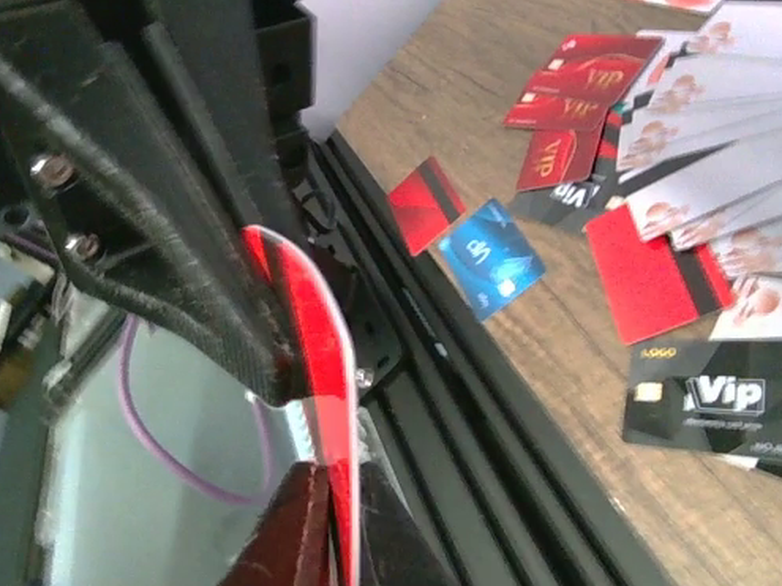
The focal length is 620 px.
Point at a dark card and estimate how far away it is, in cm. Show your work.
Location: (729, 397)
Endpoints: (727, 341), (727, 454)
Size in the image = 454 - 341 = 113 px
Real size ≈ 5.1 cm
Depth = focal length · real size / size in the image = 620 · 5.1 / 113 = 28.0 cm
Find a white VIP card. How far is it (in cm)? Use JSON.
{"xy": [760, 160], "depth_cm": 30.7}
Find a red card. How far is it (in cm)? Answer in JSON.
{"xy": [659, 286], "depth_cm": 31.7}
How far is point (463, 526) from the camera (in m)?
0.335
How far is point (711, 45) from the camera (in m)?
0.360
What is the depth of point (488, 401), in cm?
36.5
